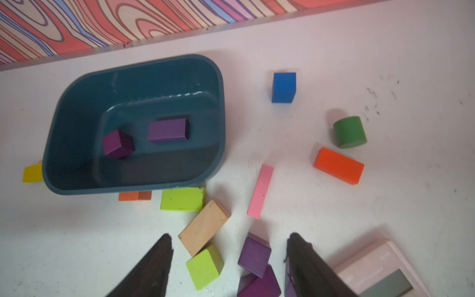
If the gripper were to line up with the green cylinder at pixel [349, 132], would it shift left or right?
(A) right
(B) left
(A) right

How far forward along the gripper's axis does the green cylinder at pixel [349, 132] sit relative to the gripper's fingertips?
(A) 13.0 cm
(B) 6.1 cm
(A) 13.0 cm

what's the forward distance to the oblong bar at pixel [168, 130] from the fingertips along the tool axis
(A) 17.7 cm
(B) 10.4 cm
(A) 17.7 cm

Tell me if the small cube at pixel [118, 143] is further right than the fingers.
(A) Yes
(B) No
(B) No

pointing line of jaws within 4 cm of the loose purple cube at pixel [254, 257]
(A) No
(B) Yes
(A) No

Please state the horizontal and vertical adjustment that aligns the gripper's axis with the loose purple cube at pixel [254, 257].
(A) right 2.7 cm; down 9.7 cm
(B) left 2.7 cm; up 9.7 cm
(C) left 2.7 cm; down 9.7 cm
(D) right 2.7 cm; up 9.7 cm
(A) right 2.7 cm; down 9.7 cm

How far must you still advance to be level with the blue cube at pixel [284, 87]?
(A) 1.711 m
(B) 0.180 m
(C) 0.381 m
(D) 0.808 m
(B) 0.180 m

